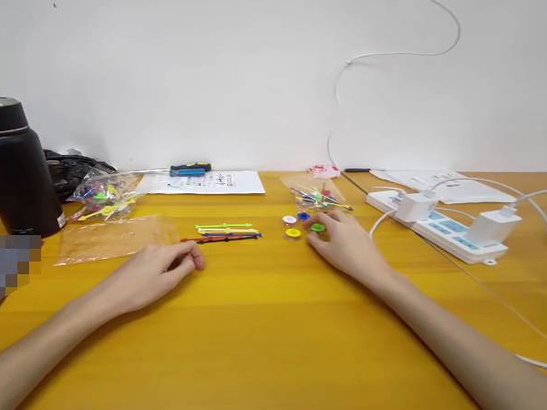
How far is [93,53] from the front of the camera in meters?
0.467

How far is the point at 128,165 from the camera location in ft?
2.146

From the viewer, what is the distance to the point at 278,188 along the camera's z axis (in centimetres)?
66.0

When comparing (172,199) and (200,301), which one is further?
(172,199)

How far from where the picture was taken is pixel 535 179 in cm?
97.9

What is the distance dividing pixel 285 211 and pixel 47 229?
41.3 cm

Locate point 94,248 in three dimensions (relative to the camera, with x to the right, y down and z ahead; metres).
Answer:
(-0.263, 0.086, 0.404)

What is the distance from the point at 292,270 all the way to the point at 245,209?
182 millimetres

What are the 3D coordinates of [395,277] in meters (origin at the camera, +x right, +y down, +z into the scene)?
(0.134, 0.106, 0.393)

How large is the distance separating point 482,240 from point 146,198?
57.0 centimetres

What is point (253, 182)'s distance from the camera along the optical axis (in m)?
0.664

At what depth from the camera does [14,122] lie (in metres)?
0.298

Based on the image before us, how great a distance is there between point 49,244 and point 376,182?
2.318ft

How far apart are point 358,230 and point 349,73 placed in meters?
0.460

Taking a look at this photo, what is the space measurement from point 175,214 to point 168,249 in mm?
175

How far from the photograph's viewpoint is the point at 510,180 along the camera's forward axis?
967mm

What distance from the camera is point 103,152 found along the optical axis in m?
0.618

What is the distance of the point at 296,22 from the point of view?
0.509 meters

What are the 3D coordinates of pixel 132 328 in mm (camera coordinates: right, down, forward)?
(-145, 165, 307)
